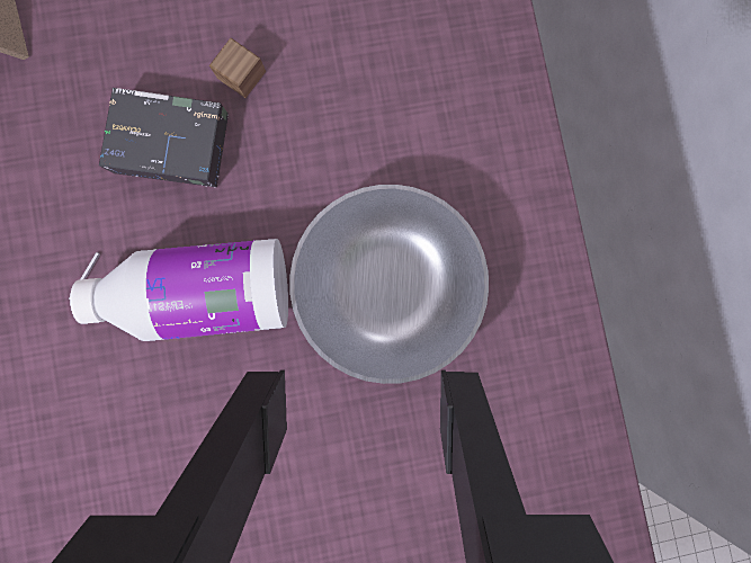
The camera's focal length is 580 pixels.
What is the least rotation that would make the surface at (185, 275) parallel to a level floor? About 17 deg
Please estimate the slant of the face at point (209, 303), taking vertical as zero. About 70 deg
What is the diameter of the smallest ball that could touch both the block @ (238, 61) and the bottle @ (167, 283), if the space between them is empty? About 113 mm
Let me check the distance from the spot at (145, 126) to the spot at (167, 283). About 121 mm
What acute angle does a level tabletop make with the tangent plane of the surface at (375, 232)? About 33 deg
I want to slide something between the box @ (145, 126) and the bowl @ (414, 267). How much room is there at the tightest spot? About 81 mm
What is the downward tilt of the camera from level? About 87 deg
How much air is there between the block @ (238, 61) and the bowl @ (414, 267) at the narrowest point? About 111 mm
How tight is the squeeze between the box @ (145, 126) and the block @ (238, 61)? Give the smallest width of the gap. About 17 mm
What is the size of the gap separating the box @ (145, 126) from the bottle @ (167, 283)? About 47 mm
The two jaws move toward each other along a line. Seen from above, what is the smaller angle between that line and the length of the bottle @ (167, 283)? About 6 deg
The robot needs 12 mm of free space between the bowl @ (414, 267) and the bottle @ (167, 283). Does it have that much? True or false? False
